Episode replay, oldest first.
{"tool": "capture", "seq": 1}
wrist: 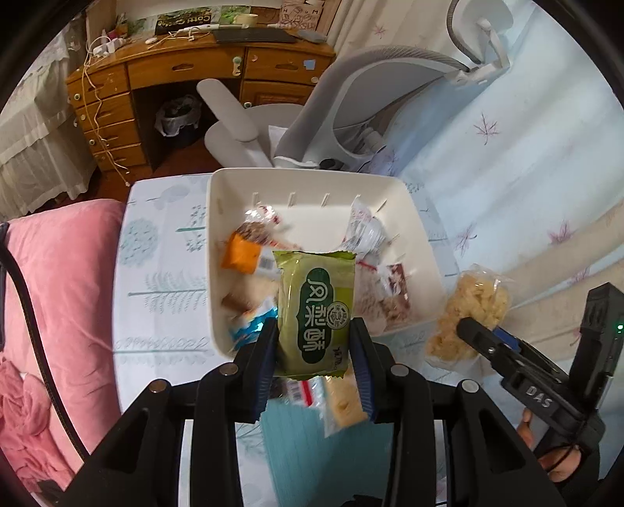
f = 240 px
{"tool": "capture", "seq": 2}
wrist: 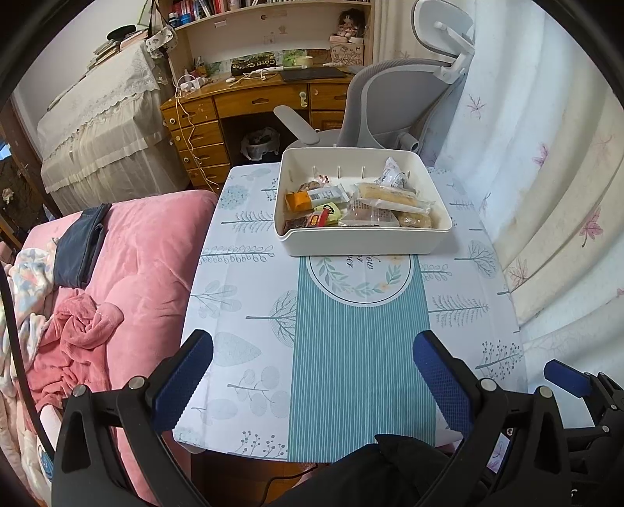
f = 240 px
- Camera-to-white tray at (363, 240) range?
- 0.399 metres
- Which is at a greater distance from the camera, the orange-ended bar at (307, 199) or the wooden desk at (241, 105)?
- the wooden desk
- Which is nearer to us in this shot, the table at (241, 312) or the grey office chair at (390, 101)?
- the table
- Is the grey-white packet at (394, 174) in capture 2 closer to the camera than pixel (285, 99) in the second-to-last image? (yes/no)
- yes
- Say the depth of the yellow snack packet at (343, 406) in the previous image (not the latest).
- 0.271 metres
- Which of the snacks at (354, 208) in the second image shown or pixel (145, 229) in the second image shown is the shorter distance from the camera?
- the snacks at (354, 208) in the second image shown
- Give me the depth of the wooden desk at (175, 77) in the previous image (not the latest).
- 0.618 metres
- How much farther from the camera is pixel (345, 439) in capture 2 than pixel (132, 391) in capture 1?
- 0.053 metres
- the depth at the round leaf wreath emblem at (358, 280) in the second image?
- 0.424 metres
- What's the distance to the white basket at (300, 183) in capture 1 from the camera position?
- 0.357 metres
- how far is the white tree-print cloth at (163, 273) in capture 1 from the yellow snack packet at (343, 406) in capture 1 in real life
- 0.312 metres
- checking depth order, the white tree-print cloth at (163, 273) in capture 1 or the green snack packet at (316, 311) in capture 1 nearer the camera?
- the green snack packet
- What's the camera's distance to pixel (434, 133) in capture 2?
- 0.719 metres
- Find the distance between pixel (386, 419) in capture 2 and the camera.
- 0.298 metres
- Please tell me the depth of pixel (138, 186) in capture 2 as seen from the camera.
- 1.261 metres
